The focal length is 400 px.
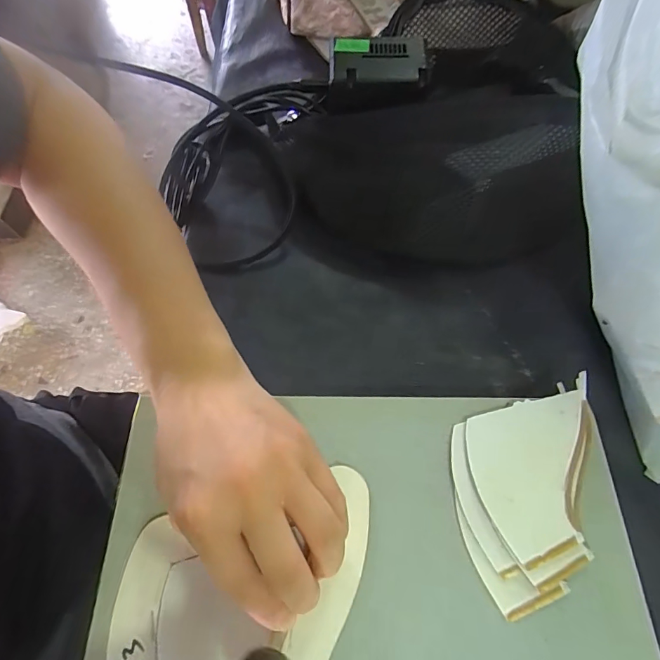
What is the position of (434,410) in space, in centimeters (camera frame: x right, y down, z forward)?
(6.6, 5.1, 25.5)

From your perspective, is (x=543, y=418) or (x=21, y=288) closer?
(x=543, y=418)

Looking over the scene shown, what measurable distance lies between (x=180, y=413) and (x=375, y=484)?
4.61 inches

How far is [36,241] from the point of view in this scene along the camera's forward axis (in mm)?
1168

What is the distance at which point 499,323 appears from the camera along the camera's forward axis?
0.303 metres

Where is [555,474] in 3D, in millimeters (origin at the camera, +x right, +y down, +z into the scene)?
(130, 83, 232)

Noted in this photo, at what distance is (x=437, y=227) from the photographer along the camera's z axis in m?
0.311

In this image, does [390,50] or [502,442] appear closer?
[502,442]

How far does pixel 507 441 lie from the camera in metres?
0.243

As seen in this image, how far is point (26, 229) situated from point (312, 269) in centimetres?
121.2

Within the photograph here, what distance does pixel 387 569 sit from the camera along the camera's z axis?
0.712ft

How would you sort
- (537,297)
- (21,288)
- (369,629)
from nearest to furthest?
(369,629)
(537,297)
(21,288)

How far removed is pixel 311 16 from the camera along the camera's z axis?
40.1cm

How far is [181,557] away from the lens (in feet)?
0.709

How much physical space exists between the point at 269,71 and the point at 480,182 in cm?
26.3

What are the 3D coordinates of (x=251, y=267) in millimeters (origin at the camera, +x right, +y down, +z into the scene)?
(-63, -50, 321)

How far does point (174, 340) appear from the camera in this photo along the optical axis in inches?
8.55

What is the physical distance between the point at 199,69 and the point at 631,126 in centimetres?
160.5

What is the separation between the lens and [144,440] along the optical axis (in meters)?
0.243

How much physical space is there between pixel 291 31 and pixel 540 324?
38.5cm

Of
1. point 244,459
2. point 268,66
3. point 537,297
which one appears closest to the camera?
point 244,459

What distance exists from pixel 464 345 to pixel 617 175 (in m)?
0.137

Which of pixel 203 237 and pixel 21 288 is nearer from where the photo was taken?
pixel 203 237
